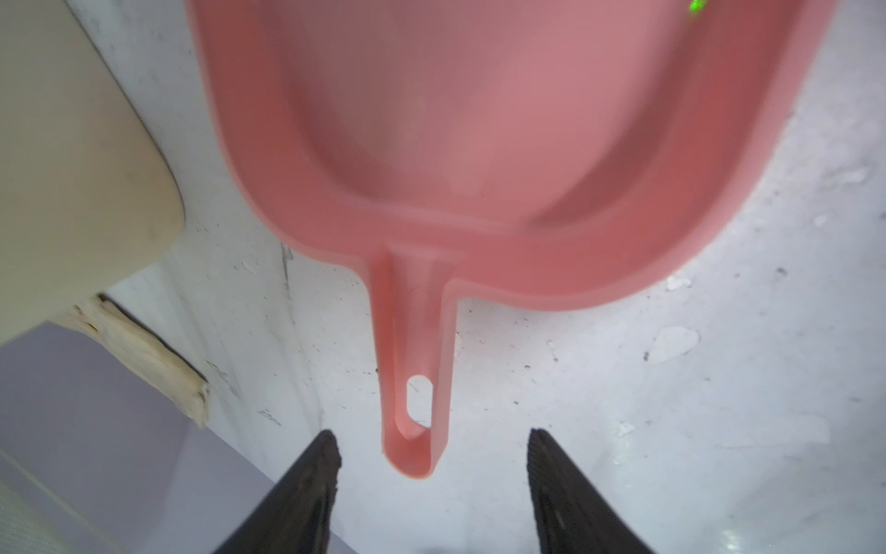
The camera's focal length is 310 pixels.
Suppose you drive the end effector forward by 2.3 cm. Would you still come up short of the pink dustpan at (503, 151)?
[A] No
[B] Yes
B
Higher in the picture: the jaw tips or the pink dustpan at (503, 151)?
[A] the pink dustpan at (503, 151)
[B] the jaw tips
A
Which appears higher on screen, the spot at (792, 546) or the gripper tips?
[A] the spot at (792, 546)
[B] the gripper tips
B
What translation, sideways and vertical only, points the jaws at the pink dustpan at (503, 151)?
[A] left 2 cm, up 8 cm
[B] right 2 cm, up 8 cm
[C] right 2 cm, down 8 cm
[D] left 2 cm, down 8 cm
B
